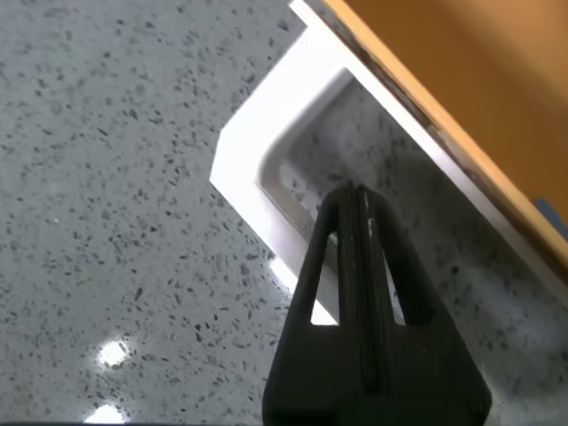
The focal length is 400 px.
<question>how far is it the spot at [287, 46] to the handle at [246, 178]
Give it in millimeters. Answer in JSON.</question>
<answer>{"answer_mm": 55}</answer>
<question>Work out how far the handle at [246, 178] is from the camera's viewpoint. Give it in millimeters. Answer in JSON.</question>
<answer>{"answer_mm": 124}</answer>
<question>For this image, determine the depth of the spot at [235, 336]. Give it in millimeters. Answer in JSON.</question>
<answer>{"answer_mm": 175}</answer>
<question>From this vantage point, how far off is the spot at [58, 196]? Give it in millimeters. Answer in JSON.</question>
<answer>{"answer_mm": 192}</answer>
